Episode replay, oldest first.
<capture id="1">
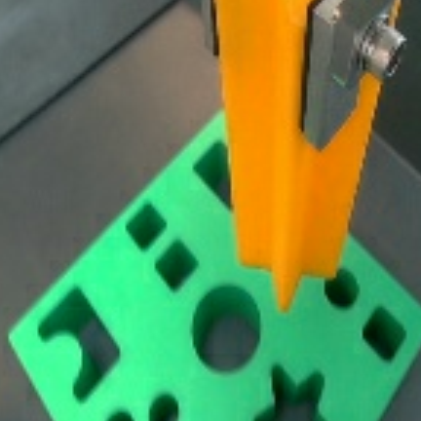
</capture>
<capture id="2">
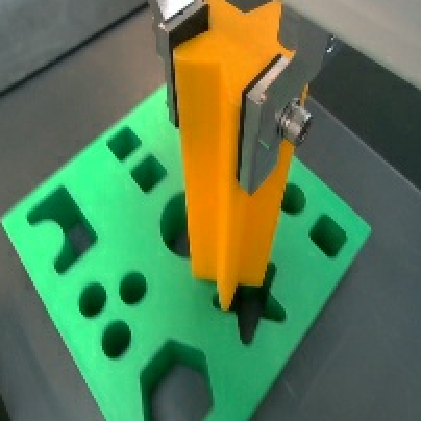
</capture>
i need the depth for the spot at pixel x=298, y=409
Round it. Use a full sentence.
The depth at the spot at pixel x=298, y=409 is 27 centimeters.
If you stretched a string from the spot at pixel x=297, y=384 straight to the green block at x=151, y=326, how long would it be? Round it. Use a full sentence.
The green block at x=151, y=326 lies at a distance from the spot at pixel x=297, y=384 of about 13 centimeters.
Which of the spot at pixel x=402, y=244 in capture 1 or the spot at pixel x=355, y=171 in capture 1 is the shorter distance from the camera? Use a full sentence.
In the comparison between the spot at pixel x=402, y=244 in capture 1 and the spot at pixel x=355, y=171 in capture 1, the closer to the camera is the spot at pixel x=355, y=171 in capture 1.
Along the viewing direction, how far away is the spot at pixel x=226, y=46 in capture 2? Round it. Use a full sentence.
The spot at pixel x=226, y=46 in capture 2 has a depth from the camera of 13 centimeters.
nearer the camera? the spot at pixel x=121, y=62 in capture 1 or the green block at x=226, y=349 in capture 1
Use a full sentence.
From the camera's viewpoint, the closer of the spot at pixel x=121, y=62 in capture 1 and the green block at x=226, y=349 in capture 1 is the green block at x=226, y=349 in capture 1.
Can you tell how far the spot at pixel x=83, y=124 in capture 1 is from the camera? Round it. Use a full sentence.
The camera sees the spot at pixel x=83, y=124 in capture 1 at a depth of 50 centimeters.
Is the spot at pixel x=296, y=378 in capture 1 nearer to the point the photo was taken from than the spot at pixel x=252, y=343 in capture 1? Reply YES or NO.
YES
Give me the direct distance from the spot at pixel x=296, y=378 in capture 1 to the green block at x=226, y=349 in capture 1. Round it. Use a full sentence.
The distance separating the spot at pixel x=296, y=378 in capture 1 and the green block at x=226, y=349 in capture 1 is roughly 8 centimeters.
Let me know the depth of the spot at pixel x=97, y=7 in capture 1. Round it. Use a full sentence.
The spot at pixel x=97, y=7 in capture 1 has a depth from the camera of 53 centimeters.
